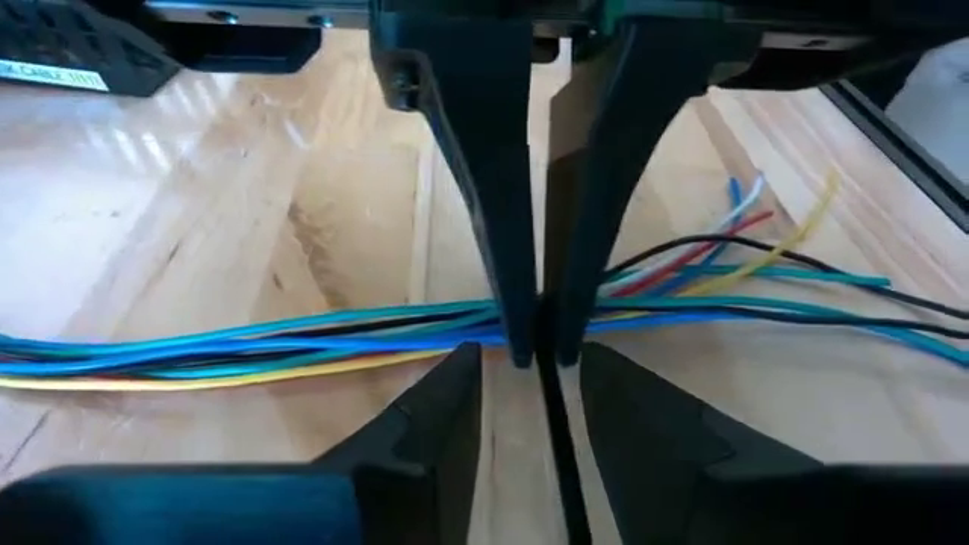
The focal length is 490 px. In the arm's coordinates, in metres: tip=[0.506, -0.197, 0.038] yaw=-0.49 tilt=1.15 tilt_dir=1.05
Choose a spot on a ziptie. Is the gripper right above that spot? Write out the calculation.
Ziptie: at (559, 441)
Where the gripper would land: (521, 426)
Gap right in the image ≈ 0.009 m
Gap up in the image ≈ -0.004 m
Image right, in the arm's axes = (cos(yaw), sin(yaw)) = (cos(-0.49), sin(-0.49)) = (0.882, -0.471)
Image up, in the arm's axes = (-sin(yaw), cos(yaw)) = (0.471, 0.882)
Move = gap right × image right + gap up × image up = 0.009 × (0.882, -0.471) + (-0.004) × (0.471, 0.882) = (0.006, -0.008) m
Target = tip + move = (0.506, -0.197) + (0.006, -0.008) = (0.512, -0.205) m
Length of the move = √(0.006² + (-0.008)²) = 0.010 m
Lined up (within 0.02 m)? 0.010 < 0.02, so yes
